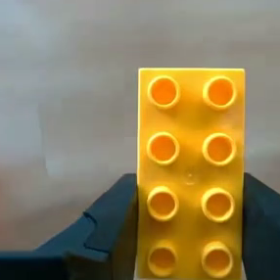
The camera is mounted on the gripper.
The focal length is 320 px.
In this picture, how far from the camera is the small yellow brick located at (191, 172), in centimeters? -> Seen from the camera, the small yellow brick located at (191, 172) lies at a depth of 9 cm.
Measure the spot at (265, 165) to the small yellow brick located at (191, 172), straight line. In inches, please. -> Straight-line distance, the spot at (265, 165) to the small yellow brick located at (191, 172): 5 in.
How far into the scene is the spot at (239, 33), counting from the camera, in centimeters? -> Relative to the camera, the spot at (239, 33) sits at a depth of 19 cm.
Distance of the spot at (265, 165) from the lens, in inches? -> From where the picture was taken, the spot at (265, 165) is about 8 in away.
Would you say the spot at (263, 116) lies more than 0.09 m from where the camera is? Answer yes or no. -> yes
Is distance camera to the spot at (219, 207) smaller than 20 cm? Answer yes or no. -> yes
